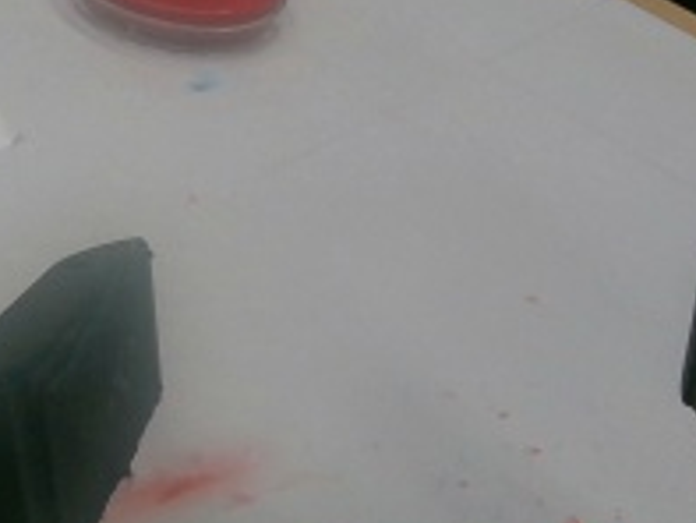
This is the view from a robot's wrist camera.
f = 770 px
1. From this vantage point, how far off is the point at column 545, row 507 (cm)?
Approximately 17.4 cm.
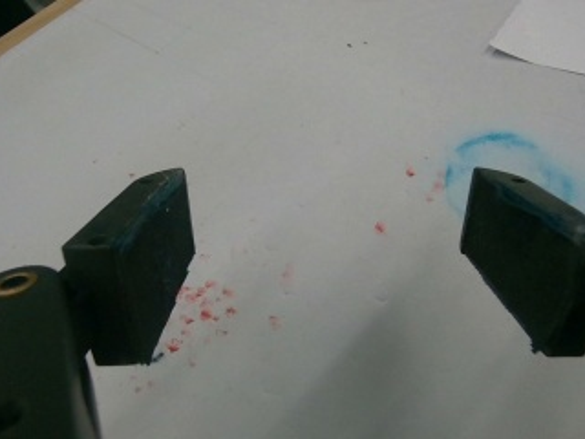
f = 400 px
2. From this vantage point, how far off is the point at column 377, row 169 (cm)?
Approximately 17.3 cm.
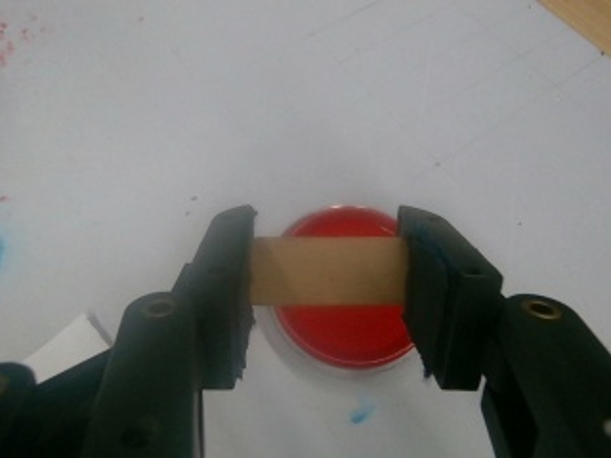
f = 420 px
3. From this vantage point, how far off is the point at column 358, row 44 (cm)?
Approximately 26.7 cm.
